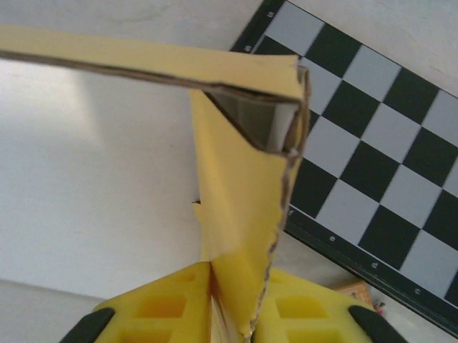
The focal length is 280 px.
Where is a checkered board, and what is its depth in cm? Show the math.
Pixel: (374, 201)
Opposite edges: (311, 246), (416, 75)
Apparent size = sqrt((416 - 311)**2 + (246 - 75)**2) = 201 px
Real size ~ 17.9 cm
Distance from the camera = focal length * real size / apparent size = 280 * 17.9 / 201 = 24.9 cm
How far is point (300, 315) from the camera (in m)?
0.071
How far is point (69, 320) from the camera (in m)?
0.252
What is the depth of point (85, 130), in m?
0.276
